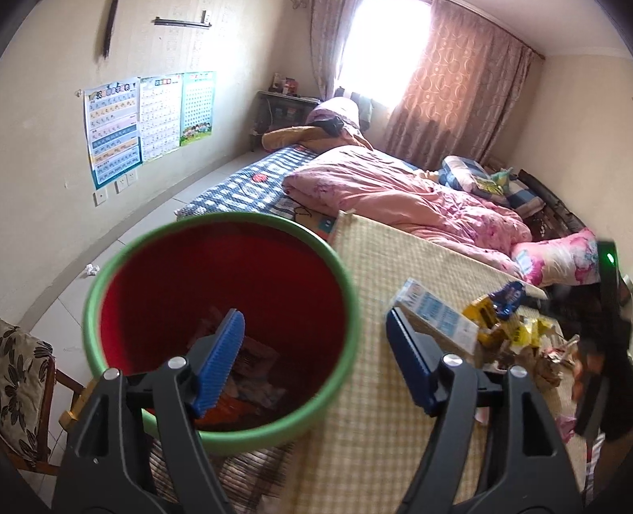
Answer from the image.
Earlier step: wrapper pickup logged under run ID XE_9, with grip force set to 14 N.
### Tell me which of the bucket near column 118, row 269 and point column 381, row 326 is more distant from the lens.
point column 381, row 326

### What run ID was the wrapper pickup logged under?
The wrapper pickup was logged under run ID XE_9.

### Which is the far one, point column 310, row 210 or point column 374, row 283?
point column 310, row 210

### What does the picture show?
A bedroom seen from a gripper camera, with a red tub with a green rim and a table holding a box and crumpled wrappers in front of a bed with pink bedding.

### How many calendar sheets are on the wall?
Three sheets.

